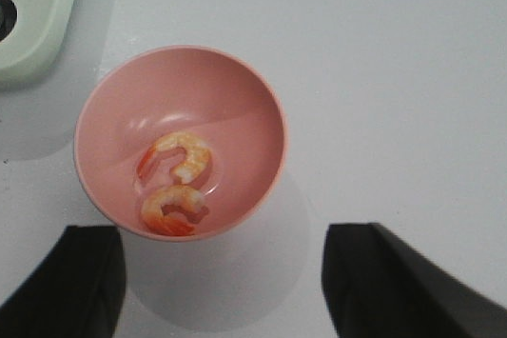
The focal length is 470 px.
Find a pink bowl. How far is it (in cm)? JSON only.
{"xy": [198, 90], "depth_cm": 34.5}
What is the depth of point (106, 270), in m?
0.099
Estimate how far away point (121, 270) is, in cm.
11.3
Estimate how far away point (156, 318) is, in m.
0.308
